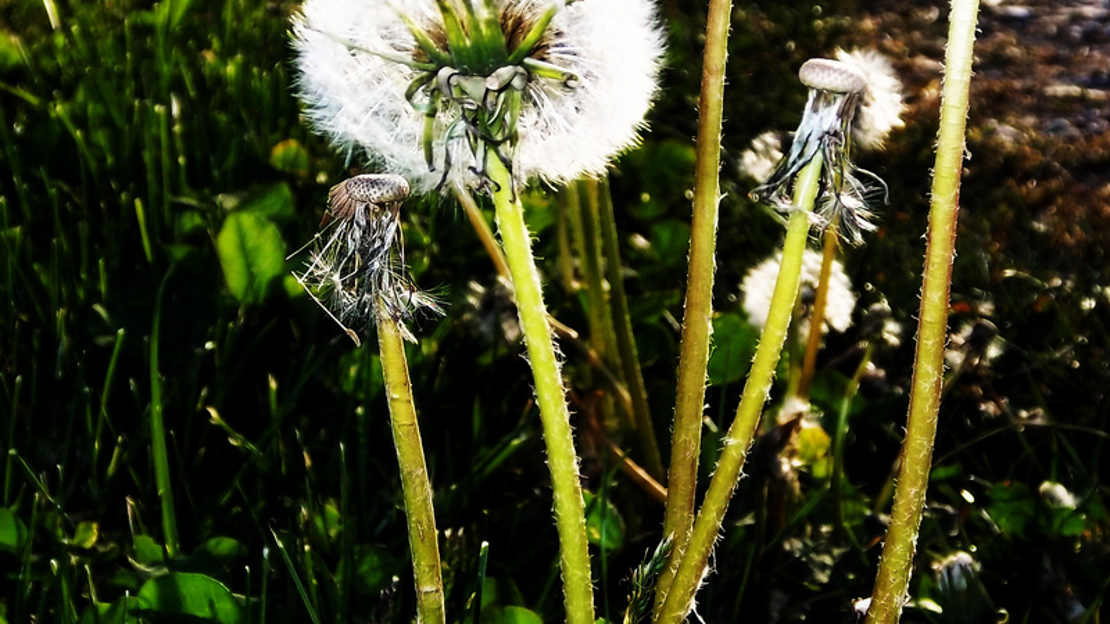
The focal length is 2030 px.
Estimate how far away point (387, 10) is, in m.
0.273
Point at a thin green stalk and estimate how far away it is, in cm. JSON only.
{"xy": [902, 515], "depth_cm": 27.1}
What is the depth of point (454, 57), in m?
0.259
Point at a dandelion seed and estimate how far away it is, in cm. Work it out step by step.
Position in the image: (480, 45)
Edges: (297, 47), (659, 40)
Span in pixels = √((659 - 297)² + (47 - 40)²) = 362 px
Real span ≈ 4.9 cm
Distance from the camera = focal length · real span / span in pixels = 2030 · 4.9 / 362 = 27.5 cm
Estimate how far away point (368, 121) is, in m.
0.289
